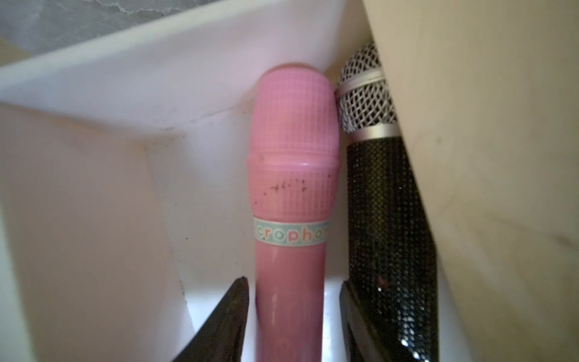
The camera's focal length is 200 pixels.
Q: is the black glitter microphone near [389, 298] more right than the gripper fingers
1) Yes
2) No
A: 1
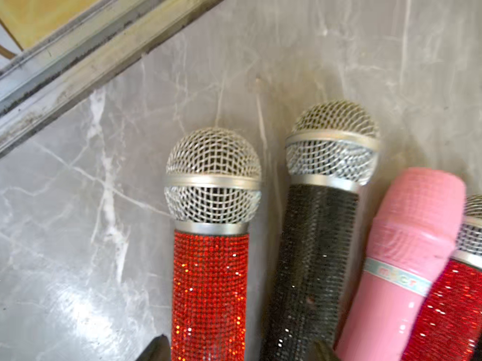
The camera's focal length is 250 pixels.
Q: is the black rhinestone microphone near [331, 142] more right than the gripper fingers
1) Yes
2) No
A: 1
